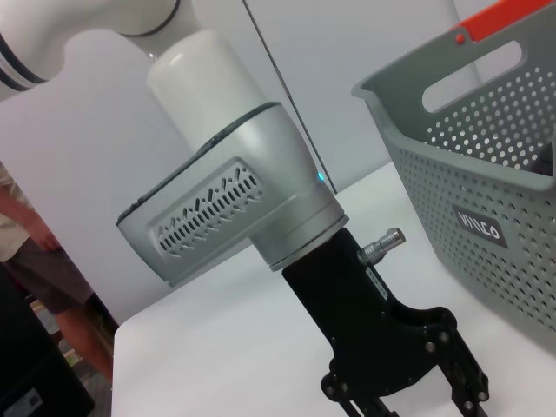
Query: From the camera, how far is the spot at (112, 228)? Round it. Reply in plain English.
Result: About 30 inches from the camera.
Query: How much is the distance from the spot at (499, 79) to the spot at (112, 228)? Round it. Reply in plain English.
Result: I'd say 21 inches.
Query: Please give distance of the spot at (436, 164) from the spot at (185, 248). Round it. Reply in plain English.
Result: roughly 7 inches
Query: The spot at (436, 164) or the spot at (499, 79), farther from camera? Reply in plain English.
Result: The more distant is the spot at (499, 79).
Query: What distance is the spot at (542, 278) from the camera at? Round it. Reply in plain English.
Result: Depth: 12 inches.
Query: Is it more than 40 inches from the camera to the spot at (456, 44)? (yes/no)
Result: no
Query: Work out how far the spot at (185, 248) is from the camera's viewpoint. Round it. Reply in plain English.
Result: It's 12 inches away.
